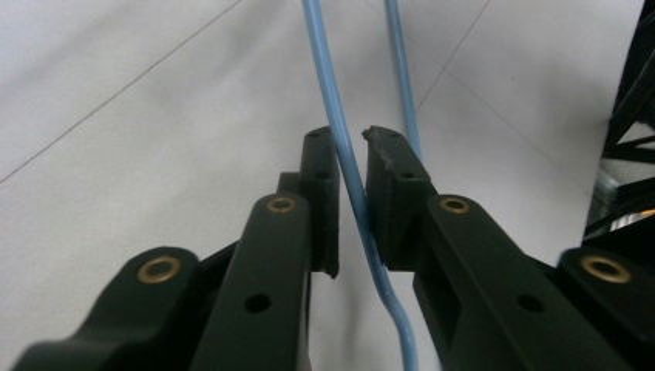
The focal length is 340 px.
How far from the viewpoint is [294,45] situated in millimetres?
148

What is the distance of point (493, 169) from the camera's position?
16.4 cm

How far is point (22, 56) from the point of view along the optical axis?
0.110m

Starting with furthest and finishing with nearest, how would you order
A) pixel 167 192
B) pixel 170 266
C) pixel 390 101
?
pixel 390 101 → pixel 167 192 → pixel 170 266

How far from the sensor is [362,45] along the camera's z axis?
0.161m

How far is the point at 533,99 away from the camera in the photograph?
19.1 centimetres

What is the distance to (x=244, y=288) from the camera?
55 mm

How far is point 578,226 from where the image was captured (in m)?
0.172

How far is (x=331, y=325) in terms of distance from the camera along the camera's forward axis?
11.5 centimetres

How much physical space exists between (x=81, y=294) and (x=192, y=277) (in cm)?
5.8

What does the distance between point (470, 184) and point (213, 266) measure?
0.414 feet

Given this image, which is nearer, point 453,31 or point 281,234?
point 281,234

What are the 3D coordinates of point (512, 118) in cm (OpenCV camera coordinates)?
(10.1, -3.6, 18.0)

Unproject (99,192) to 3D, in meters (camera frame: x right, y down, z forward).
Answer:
(-0.071, 0.002, 0.104)

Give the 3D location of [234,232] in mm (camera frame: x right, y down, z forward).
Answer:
(-31, 16, 114)

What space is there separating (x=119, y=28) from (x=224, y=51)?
1.49 inches

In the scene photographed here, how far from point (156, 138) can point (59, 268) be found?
0.159 feet

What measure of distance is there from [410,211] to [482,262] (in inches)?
1.02

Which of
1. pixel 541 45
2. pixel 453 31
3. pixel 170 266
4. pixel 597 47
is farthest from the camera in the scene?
pixel 597 47

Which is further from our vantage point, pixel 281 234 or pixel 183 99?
pixel 183 99

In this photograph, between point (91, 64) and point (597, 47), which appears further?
point (597, 47)

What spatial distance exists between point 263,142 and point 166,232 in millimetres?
47

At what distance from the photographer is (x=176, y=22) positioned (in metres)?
0.132
